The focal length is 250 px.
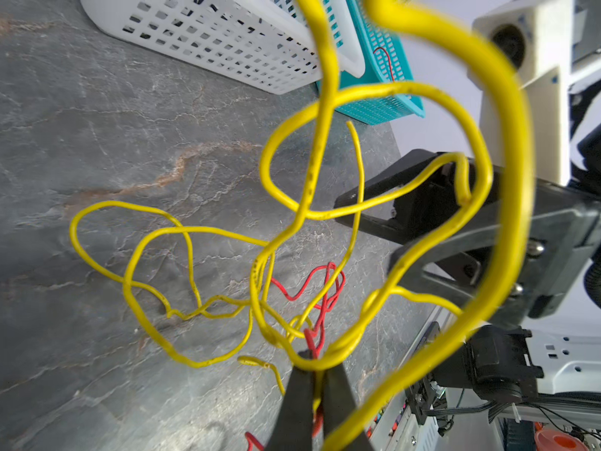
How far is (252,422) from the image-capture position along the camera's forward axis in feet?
0.63

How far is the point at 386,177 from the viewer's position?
155mm

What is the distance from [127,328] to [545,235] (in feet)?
0.72

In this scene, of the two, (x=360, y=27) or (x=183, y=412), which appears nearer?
(x=183, y=412)

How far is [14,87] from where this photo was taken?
148 mm

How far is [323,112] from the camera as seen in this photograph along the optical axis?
62 millimetres

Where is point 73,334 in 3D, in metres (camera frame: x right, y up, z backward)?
(-0.118, -0.053, -0.138)

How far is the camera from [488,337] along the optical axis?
0.36 m

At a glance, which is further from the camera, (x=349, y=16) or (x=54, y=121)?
(x=349, y=16)

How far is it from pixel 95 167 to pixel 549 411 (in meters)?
0.91

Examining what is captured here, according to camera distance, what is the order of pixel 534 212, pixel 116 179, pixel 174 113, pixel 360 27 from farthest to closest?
1. pixel 360 27
2. pixel 174 113
3. pixel 116 179
4. pixel 534 212

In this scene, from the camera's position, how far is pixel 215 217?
21.6 cm

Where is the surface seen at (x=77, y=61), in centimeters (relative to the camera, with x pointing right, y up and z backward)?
(-14.7, 10.2, -17.4)

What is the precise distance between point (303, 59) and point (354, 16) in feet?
0.50

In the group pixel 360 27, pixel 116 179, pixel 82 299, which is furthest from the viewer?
pixel 360 27

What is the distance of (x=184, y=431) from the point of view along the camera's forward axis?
16.1cm

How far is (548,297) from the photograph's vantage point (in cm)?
12.3

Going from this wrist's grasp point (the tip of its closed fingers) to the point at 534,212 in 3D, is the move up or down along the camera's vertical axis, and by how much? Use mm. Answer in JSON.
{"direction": "up", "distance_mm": 55}

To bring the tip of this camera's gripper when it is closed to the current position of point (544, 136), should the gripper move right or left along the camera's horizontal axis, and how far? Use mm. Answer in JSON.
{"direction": "right", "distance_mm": 118}

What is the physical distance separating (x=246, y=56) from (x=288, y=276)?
0.643 feet

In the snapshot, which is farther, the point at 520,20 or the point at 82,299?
the point at 82,299

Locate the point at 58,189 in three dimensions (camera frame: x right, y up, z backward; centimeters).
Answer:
(-13.7, 1.9, -14.9)

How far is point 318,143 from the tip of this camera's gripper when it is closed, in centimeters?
7.5

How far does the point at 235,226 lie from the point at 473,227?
18.0 cm

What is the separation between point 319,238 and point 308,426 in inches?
9.84

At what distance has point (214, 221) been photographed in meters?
0.21

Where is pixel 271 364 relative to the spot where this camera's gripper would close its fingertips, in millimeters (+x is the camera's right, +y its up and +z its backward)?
(-27, -59, -120)
